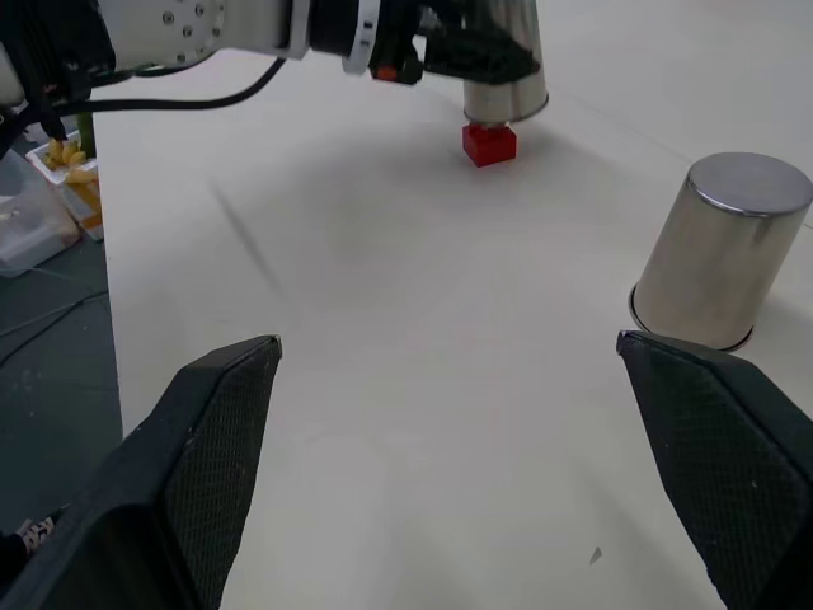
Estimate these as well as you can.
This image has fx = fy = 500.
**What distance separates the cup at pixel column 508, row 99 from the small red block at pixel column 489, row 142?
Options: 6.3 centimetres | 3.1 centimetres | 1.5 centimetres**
3.1 centimetres

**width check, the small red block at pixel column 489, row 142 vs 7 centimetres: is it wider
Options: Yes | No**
No

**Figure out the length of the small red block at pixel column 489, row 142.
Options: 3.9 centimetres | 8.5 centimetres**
3.9 centimetres

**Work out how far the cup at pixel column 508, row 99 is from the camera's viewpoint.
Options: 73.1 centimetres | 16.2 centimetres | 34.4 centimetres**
34.4 centimetres

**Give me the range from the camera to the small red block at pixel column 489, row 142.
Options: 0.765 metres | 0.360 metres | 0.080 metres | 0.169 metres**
0.360 metres

